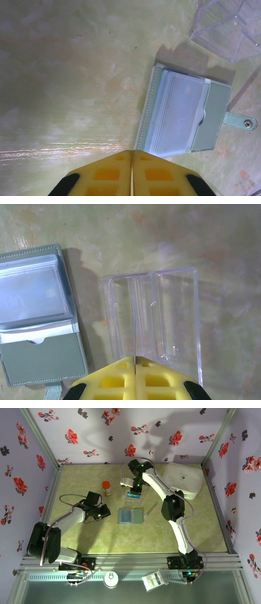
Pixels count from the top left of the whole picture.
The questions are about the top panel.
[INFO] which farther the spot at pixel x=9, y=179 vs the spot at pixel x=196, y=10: spot at pixel x=196, y=10
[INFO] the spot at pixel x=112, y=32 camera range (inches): 5.2
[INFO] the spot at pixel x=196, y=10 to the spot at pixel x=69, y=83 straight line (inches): 6.2
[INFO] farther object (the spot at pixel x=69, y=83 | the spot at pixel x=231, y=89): spot at pixel x=231, y=89
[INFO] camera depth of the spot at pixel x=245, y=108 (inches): 12.0
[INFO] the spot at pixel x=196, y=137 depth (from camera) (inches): 8.7
